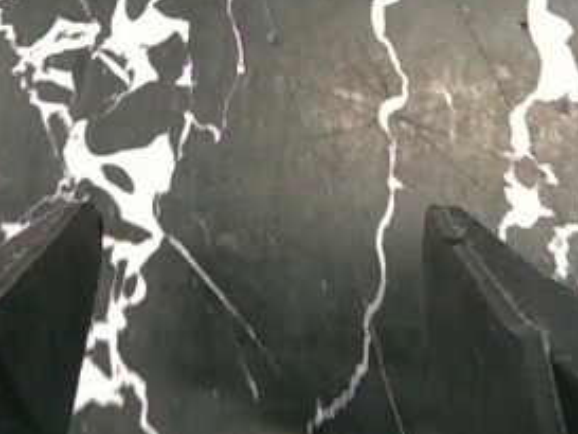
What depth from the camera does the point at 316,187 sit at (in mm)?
210

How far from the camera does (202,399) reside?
0.705 ft

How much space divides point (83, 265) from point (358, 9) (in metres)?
0.099

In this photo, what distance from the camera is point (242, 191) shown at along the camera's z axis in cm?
21.3

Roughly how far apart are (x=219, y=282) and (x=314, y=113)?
45 mm

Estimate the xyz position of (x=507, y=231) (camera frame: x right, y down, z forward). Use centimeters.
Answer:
(4.8, 0.3, 20.4)

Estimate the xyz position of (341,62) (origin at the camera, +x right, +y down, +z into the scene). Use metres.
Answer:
(0.012, -0.036, 0.209)

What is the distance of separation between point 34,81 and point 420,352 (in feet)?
0.365

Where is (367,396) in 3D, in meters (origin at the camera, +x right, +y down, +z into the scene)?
(0.017, 0.039, 0.209)

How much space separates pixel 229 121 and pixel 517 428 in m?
0.138

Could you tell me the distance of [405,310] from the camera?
0.680 ft

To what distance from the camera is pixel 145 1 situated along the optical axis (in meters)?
0.217

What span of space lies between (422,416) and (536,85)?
0.254ft

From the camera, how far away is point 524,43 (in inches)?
7.98

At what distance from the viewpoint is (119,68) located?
0.218 metres

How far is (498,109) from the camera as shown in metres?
0.204

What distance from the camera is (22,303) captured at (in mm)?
109

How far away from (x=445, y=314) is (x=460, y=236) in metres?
0.011
